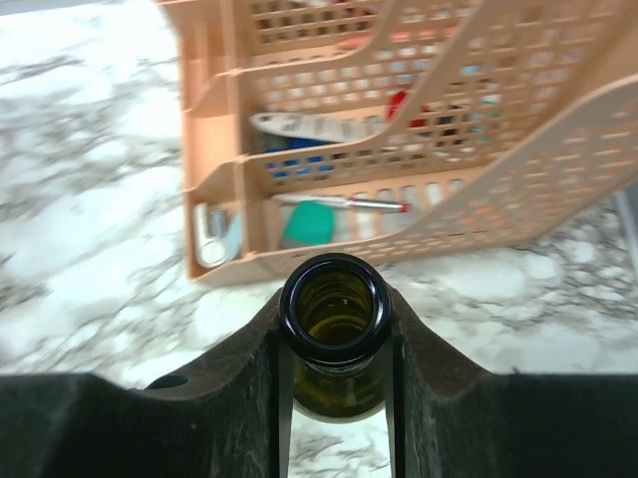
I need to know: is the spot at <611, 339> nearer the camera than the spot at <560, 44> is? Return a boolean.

False

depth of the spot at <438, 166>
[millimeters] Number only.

406

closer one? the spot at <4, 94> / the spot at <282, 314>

spot at <282, 314>

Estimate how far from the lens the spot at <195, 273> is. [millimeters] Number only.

388

